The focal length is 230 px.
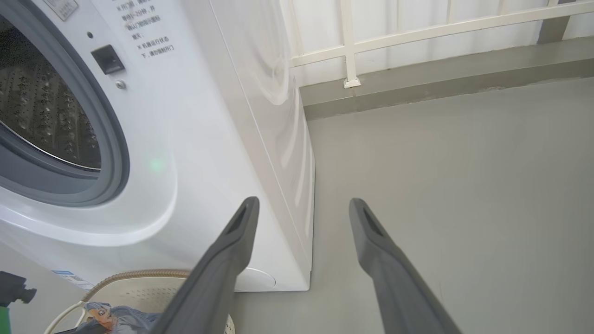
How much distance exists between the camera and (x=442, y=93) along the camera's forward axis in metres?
0.870

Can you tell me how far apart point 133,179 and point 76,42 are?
0.165 m

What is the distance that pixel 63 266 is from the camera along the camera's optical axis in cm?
45.8

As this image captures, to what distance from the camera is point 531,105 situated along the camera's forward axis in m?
0.723

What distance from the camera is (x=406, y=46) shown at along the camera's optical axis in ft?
2.981

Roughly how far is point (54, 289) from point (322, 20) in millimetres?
1164

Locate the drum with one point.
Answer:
[41, 107]

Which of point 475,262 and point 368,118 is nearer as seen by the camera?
point 475,262

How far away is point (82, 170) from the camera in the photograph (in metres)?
0.359

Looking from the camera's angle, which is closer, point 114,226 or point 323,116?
point 114,226

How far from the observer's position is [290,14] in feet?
2.577

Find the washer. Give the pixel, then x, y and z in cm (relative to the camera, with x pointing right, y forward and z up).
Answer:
(194, 138), at (-9.3, 21.5, 2.6)

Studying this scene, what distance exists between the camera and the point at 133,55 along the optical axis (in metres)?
0.168

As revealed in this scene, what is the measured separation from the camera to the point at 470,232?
454mm

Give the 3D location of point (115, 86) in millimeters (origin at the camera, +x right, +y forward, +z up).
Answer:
(-160, 201, 73)

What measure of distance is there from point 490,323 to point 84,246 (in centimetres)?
68.0

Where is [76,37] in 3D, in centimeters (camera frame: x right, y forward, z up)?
(-17.9, 17.9, 10.7)

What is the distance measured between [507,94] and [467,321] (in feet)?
2.802

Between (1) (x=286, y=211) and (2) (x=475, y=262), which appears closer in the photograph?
(1) (x=286, y=211)
